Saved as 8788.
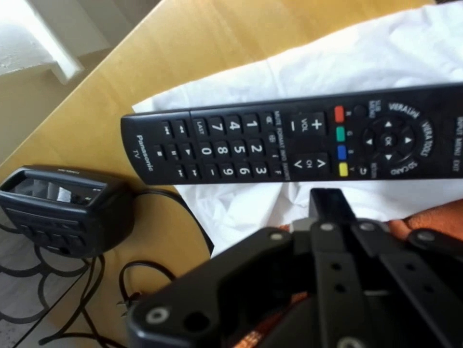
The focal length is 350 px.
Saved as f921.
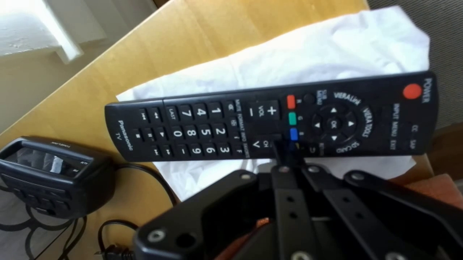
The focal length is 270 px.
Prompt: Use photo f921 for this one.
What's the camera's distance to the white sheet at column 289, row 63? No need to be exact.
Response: 0.17m

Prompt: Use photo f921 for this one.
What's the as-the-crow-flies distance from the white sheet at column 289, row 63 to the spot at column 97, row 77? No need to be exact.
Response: 0.15m

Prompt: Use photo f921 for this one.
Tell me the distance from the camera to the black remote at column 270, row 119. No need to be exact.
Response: 0.17m

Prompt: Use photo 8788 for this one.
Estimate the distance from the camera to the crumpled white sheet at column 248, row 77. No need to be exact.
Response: 0.21m

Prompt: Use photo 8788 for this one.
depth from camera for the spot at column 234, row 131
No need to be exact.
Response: 0.21m

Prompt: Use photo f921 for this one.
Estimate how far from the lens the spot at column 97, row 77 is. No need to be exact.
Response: 0.21m

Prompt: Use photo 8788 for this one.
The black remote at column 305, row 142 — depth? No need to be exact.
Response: 0.19m

